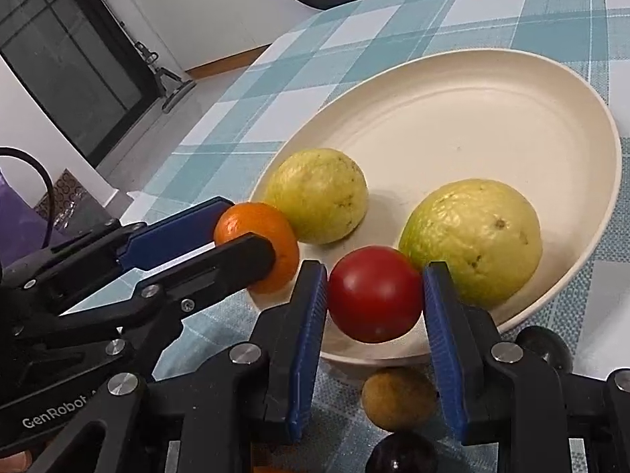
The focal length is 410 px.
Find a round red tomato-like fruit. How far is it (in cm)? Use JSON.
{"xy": [375, 294], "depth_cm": 12.0}
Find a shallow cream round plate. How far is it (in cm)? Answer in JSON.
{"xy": [522, 113], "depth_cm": 21.5}
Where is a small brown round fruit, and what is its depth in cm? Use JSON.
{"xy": [399, 397], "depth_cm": 12.2}
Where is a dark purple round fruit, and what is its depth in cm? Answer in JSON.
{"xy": [401, 464], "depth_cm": 10.5}
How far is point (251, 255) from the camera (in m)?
0.150
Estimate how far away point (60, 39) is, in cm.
169.9
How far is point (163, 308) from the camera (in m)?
0.117
